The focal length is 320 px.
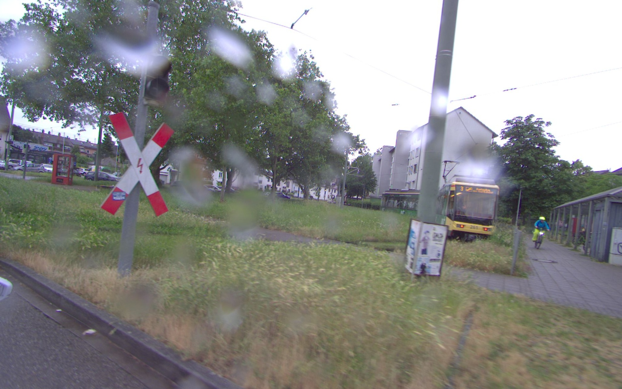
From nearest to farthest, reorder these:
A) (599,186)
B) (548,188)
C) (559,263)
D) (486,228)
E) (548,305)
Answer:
(548,305) → (559,263) → (486,228) → (548,188) → (599,186)

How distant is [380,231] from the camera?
14.7 metres

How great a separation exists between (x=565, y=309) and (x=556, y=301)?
0.22 meters

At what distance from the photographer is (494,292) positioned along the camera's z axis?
621cm

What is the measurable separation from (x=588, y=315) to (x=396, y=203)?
1266 inches

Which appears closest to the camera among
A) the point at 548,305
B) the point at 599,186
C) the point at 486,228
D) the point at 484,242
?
the point at 548,305

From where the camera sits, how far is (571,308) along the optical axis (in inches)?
214

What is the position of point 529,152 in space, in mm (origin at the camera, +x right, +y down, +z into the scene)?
(23276, -5173, 34206)

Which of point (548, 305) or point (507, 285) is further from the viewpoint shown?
point (507, 285)

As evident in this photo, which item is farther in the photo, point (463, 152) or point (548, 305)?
point (463, 152)

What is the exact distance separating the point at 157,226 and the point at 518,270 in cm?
978

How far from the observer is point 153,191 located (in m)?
4.30

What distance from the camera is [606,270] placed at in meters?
10.4

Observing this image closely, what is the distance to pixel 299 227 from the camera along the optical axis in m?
12.2

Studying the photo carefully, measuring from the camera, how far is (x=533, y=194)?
33441 millimetres

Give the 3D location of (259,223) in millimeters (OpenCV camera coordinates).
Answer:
(-2080, 769, 12678)

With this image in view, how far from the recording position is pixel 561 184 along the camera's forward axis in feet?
103

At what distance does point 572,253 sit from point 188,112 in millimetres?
22150

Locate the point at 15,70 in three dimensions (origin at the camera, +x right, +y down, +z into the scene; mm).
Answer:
(-21128, -9093, 22754)

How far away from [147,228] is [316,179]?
30.0 meters

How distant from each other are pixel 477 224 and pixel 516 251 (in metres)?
5.88

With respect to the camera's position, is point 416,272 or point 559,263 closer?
point 416,272

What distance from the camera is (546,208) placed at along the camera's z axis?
33022 millimetres
